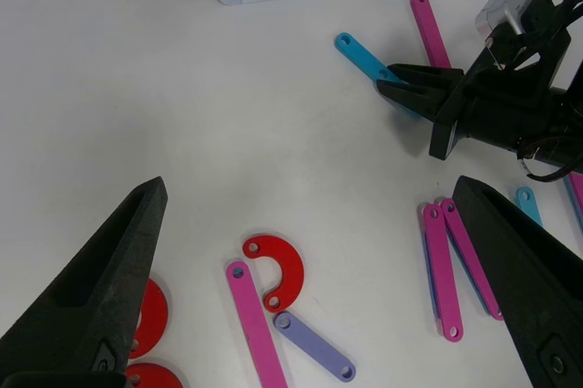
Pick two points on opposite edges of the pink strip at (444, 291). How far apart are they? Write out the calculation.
Physical span ≈ 13.0 cm
Edges: (430, 205), (453, 341)
Span in the image = √((453 - 430)² + (341 - 205)²) = 138 px
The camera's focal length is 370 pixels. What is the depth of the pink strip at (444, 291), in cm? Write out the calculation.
Depth = focal length × physical span / span in the image = 370 × 13.0 / 138 = 34.9 cm
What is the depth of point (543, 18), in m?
0.255
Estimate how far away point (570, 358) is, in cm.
7.6
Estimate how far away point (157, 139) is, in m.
0.333
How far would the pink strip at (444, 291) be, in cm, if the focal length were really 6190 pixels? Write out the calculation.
Depth = focal length × physical span / span in the image = 6190 × 13.0 / 138 = 583.1 cm
